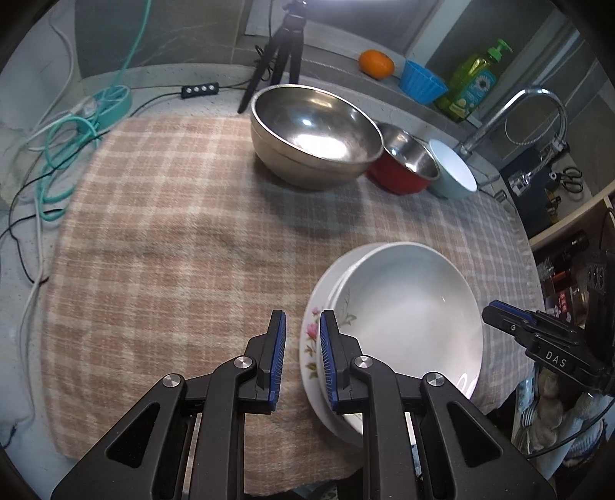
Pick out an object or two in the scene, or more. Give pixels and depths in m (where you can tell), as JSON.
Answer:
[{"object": "black tripod", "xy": [282, 57], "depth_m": 0.272}, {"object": "blue ribbed cup", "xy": [421, 82], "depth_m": 0.342}, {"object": "green soap bottle", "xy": [474, 82]}, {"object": "orange", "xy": [377, 64], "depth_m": 0.327}]

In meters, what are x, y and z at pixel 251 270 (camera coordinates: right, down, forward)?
(-0.045, 0.013, 0.205)

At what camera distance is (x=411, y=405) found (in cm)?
6.4

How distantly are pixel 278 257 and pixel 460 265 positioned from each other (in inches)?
10.44

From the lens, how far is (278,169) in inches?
8.31

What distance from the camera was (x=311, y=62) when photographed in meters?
0.325

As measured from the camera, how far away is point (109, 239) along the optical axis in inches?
6.63

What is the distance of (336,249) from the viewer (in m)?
0.237

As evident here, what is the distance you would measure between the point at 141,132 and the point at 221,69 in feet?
0.683

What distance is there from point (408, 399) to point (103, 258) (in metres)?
0.247

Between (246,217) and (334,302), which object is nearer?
(334,302)

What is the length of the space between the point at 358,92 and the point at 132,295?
19.54 inches

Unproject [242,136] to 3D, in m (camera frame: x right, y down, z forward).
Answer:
(-0.077, -0.150, 0.264)

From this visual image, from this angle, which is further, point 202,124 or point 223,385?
point 202,124

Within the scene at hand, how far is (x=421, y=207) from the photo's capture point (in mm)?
310

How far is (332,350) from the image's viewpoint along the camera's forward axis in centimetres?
8.7

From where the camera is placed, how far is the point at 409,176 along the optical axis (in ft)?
0.817

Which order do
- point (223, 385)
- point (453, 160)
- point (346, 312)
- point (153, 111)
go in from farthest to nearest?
point (453, 160), point (153, 111), point (346, 312), point (223, 385)
